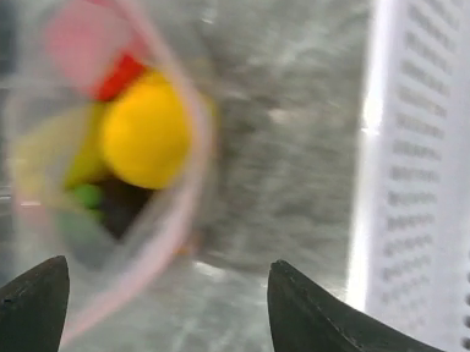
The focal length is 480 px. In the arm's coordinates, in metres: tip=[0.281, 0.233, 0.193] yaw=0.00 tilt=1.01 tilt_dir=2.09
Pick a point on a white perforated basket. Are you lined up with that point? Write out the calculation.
White perforated basket: pixel (457, 263)
Spot straight below the gripper: (361, 232)
Gap right in the image ≈ 0.052 m
Gap up in the image ≈ -0.013 m
Image right, in the arm's axes = (cos(yaw), sin(yaw)) = (cos(0.00), sin(0.00)) = (1.000, 0.000)
Image up, in the arm's axes = (-sin(yaw), cos(yaw)) = (0.000, 1.000)
Move = gap right · image right + gap up · image up = 0.052 · (1.000, 0.000) + (-0.013) · (0.000, 1.000) = (0.052, -0.013) m
New position = tip + move = (0.281, 0.233) + (0.052, -0.013) = (0.333, 0.220) m
Length of the move = √(0.052² + (-0.013)²) = 0.054 m
Lined up (within 0.02 m)? 0.054 ≥ 0.02, so no
